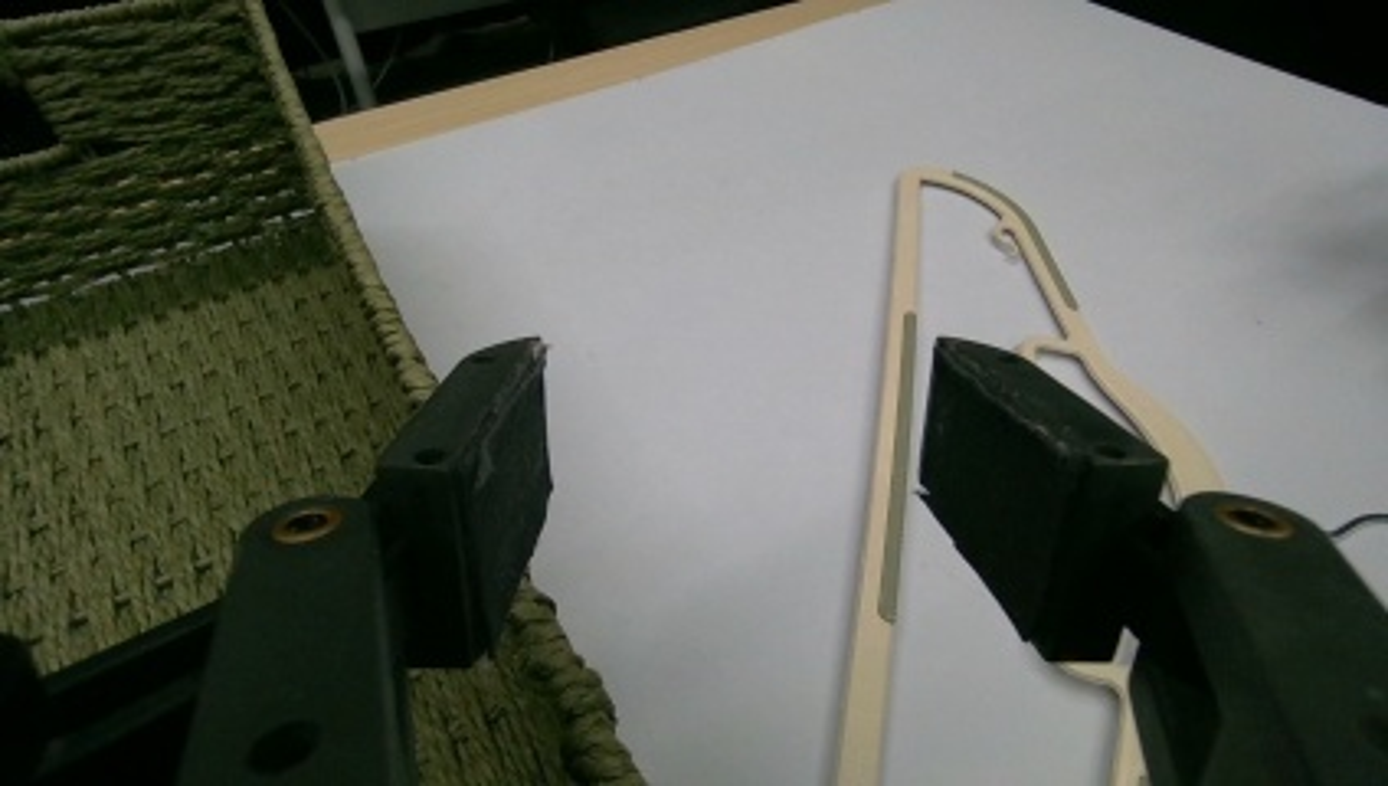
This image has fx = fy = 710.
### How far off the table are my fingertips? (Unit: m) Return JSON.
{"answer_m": 0.139}

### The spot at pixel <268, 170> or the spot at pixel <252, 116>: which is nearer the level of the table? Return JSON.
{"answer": "spot at pixel <268, 170>"}

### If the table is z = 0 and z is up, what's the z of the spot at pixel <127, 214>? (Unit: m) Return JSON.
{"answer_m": 0.033}

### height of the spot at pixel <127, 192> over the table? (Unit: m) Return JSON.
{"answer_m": 0.043}

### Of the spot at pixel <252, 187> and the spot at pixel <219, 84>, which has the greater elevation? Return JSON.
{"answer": "spot at pixel <219, 84>"}

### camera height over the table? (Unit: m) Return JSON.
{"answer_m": 0.223}

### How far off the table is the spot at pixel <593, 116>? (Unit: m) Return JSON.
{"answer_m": 0.000}

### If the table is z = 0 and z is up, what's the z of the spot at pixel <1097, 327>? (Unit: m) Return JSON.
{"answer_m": 0.000}

